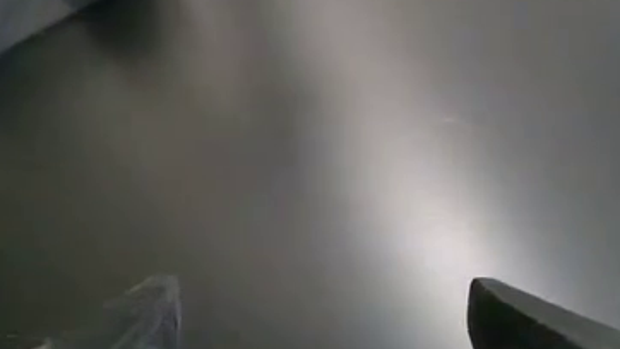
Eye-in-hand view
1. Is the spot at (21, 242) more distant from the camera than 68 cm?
no
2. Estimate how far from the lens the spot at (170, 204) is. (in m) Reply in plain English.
The spot at (170, 204) lies at roughly 0.317 m from the camera.
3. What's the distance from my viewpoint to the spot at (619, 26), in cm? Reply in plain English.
Measured from the camera, the spot at (619, 26) is 33.9 cm away.
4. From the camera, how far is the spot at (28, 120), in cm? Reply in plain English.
The spot at (28, 120) sits 34.5 cm from the camera.
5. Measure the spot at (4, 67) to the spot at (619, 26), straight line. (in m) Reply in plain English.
As the crow flies, the spot at (4, 67) to the spot at (619, 26) is 0.386 m.
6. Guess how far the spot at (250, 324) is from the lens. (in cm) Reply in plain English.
Along the camera's viewing axis, the spot at (250, 324) is 28.8 cm out.
